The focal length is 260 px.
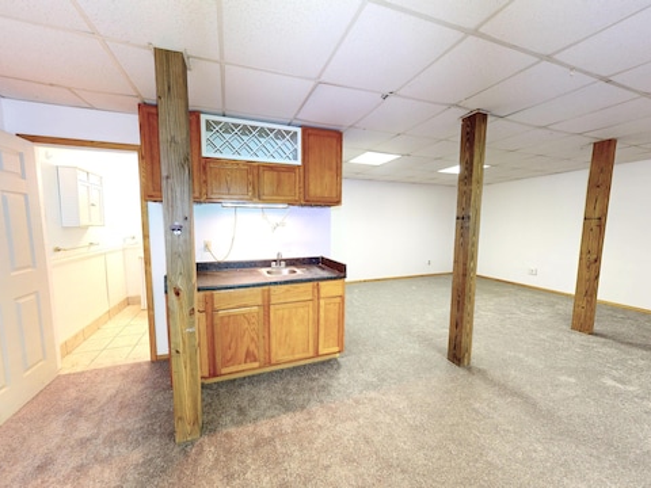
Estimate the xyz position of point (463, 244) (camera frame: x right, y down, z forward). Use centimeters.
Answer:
(135, 0, 274)

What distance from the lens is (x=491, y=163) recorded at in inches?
185

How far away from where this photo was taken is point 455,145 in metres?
3.65

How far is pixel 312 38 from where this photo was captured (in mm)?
1497

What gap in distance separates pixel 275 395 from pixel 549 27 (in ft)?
10.1

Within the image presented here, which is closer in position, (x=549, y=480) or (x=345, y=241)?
(x=549, y=480)

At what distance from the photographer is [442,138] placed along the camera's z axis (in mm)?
3358

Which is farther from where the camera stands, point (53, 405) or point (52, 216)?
point (52, 216)

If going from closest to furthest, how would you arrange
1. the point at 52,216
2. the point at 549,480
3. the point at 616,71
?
1. the point at 549,480
2. the point at 616,71
3. the point at 52,216

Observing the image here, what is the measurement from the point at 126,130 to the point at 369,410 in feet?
11.0

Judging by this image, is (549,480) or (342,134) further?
(342,134)

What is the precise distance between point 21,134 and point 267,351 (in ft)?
9.74

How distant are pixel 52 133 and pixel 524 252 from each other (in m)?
8.09

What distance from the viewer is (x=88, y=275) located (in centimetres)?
312

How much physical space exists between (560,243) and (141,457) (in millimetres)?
7267

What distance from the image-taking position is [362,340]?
3303 millimetres

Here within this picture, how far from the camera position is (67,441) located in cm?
161

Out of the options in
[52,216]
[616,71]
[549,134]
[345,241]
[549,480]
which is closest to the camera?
[549,480]

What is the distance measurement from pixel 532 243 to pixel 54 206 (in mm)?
8230

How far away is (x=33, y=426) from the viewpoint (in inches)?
66.9

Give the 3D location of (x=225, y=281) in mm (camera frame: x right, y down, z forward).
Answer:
(-977, 354, 2399)

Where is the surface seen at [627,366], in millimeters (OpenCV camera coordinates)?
(3072, 1265, 2983)

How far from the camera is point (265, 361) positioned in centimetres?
247
